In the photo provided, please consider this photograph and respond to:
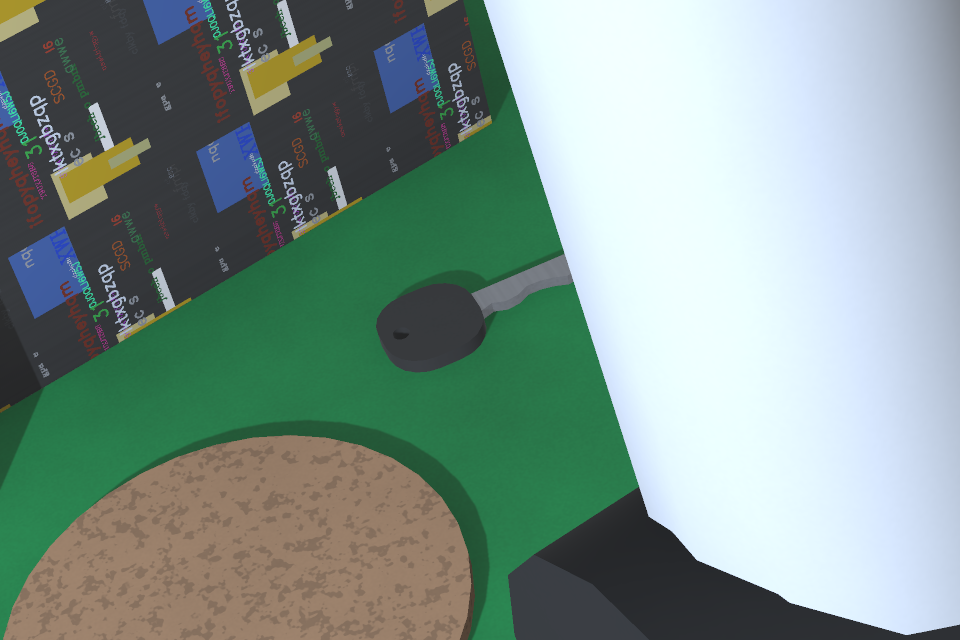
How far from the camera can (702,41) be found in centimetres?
22.5

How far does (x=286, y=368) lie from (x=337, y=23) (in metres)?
0.082

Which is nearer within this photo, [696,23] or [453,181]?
[696,23]

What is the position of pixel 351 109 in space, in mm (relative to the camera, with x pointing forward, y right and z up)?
(560, -31, 51)

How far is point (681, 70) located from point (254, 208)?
1.110ft

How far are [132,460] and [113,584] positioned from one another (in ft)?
0.134

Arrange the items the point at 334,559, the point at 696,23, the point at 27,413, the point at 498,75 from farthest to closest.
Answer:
1. the point at 498,75
2. the point at 27,413
3. the point at 334,559
4. the point at 696,23

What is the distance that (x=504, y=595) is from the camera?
47.5 cm

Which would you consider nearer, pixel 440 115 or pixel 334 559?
pixel 334 559

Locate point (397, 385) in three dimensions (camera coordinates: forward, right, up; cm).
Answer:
(52.7, -1.9, -1.5)

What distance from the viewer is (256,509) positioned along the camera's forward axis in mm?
501

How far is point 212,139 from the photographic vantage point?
0.540m

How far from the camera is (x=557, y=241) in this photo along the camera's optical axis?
1.812ft

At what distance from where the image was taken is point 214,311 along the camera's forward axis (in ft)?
1.829

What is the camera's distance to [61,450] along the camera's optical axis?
532mm

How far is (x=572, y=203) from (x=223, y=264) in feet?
1.043

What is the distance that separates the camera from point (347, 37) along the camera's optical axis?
1.799 ft
